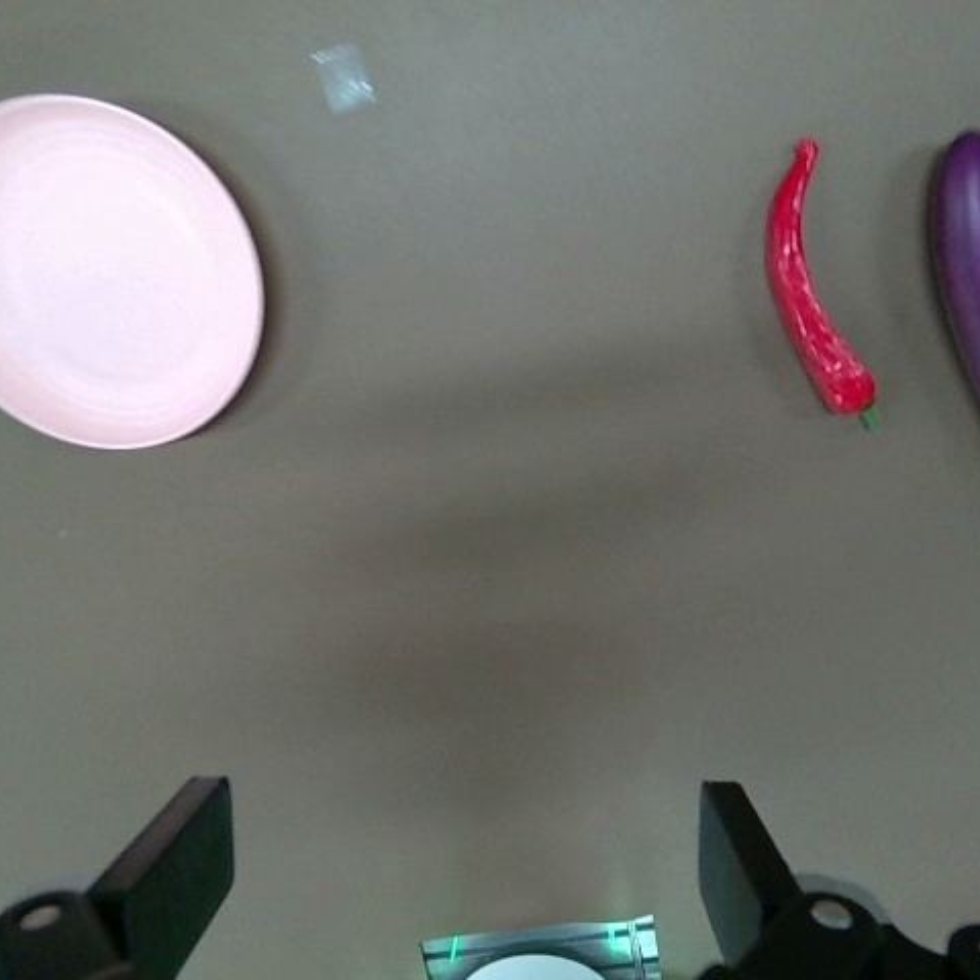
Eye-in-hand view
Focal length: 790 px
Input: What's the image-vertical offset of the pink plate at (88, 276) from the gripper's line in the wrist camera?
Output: Up: 6.6 in.
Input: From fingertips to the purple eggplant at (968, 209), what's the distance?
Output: Approx. 16.8 in.
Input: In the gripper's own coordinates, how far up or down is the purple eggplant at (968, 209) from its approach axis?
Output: Up: 7.7 in.
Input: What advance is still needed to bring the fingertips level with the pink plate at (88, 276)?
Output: Approx. 12.5 in.
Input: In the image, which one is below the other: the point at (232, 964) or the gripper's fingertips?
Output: The point at (232, 964).
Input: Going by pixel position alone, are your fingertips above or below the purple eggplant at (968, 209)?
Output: Below.
